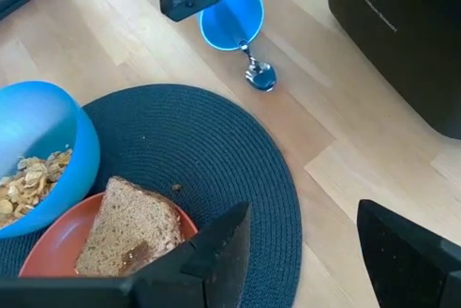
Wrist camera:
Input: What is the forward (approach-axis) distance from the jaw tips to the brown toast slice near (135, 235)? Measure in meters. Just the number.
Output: 0.151
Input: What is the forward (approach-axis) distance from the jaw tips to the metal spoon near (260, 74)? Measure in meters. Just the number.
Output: 0.270
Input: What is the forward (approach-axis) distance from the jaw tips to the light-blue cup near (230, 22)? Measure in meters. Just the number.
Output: 0.315
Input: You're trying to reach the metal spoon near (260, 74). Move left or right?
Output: left
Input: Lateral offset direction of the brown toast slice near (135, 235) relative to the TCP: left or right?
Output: left
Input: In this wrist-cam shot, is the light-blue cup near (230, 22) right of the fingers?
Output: no
